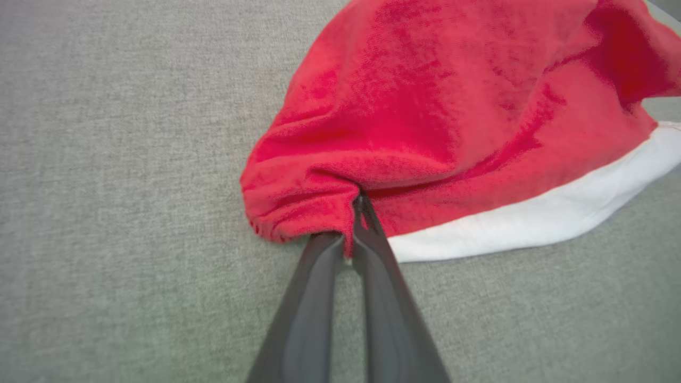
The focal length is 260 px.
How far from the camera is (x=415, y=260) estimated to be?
111mm

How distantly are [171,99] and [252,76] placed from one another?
4.0cm

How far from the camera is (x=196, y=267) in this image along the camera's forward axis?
0.308 ft

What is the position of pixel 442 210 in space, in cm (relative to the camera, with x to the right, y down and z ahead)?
(4.6, 1.2, 11.5)

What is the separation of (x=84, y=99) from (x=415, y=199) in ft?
0.515

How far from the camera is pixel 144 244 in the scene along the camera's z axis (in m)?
0.094

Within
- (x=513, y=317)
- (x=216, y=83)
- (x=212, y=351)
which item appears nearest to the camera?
(x=212, y=351)

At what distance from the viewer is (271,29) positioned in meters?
0.153

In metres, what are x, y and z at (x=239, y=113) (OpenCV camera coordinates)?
(-0.047, -0.033, 0.122)

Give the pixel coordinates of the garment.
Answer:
(452, 117)

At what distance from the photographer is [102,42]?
13.1 cm

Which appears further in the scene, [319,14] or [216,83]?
[319,14]

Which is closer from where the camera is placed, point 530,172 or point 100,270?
point 100,270

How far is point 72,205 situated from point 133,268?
0.120 ft

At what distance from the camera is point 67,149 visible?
103 mm

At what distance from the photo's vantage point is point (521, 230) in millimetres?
119

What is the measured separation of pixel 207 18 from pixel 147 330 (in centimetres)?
16.1

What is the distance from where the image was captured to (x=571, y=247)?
0.123 metres
